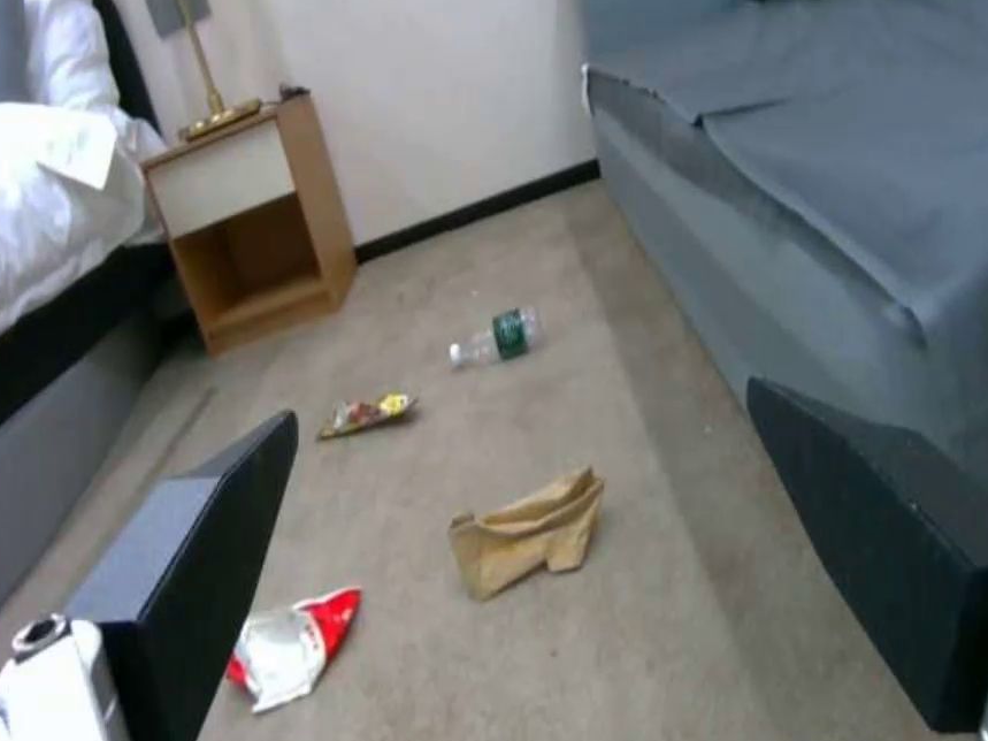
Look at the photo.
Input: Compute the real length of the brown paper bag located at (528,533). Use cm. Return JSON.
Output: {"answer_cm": 17.3}
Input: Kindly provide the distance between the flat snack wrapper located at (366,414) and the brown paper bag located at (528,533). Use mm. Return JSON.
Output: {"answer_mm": 483}
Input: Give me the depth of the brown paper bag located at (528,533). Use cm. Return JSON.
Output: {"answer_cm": 66.2}
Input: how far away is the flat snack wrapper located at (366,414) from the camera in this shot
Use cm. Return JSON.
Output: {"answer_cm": 105.8}
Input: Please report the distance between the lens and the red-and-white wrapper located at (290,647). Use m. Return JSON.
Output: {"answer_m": 0.657}
